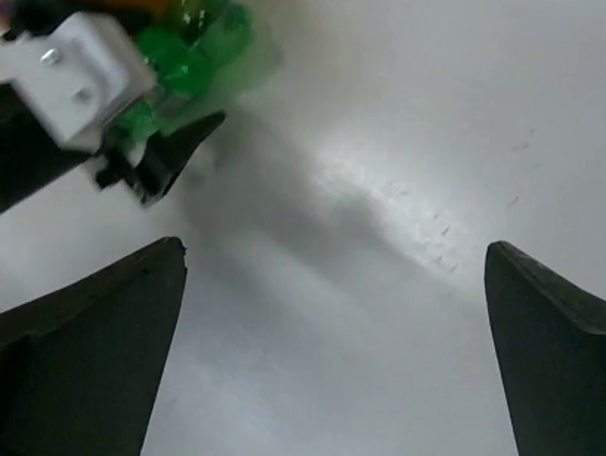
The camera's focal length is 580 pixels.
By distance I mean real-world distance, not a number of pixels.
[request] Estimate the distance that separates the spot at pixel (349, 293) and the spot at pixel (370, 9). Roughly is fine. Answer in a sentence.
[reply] Taking depth into account, the spot at pixel (349, 293) and the spot at pixel (370, 9) are 8 in apart.
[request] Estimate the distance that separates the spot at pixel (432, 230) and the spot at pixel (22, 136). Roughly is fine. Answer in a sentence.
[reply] Taking depth into account, the spot at pixel (432, 230) and the spot at pixel (22, 136) are 9 in apart.
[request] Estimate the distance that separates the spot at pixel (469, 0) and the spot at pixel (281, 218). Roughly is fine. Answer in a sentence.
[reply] Taking depth into account, the spot at pixel (469, 0) and the spot at pixel (281, 218) are 8 in apart.
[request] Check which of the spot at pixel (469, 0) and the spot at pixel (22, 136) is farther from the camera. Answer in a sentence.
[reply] Looking at the spot at pixel (469, 0) and the spot at pixel (22, 136), the one further back is the spot at pixel (469, 0).
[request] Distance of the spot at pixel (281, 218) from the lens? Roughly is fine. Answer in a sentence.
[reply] From the viewpoint of this photo, the spot at pixel (281, 218) is 16 in away.
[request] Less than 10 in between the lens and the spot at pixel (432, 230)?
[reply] No
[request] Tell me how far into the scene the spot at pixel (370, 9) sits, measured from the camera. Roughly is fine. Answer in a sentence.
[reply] The spot at pixel (370, 9) appears at a camera distance of 16 in.
